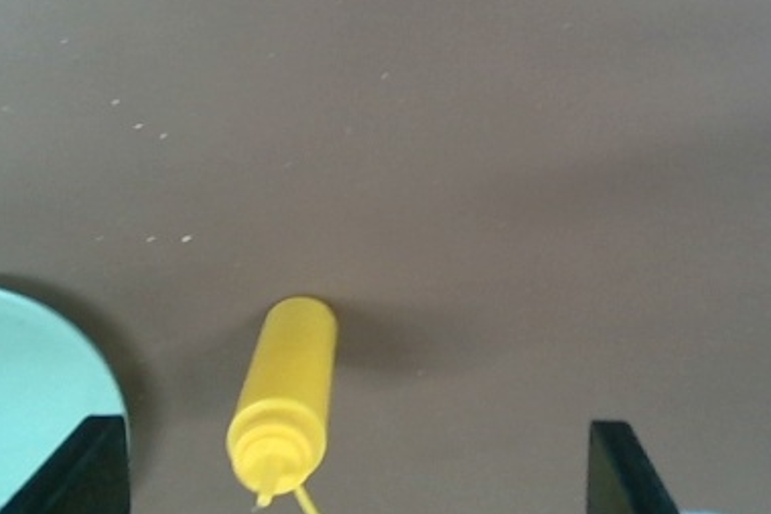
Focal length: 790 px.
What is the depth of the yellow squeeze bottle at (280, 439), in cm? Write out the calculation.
True size ≈ 4.8 cm
Opposite edges: (227, 445), (326, 434)
Size in pixels = √((326 - 227)² + (445 - 434)²) = 100 px
Distance from the camera = focal length × true size / size in pixels = 790 × 4.8 / 100 = 37.9 cm
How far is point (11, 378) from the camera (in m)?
0.517
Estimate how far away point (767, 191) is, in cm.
49.8
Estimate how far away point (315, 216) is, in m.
0.499
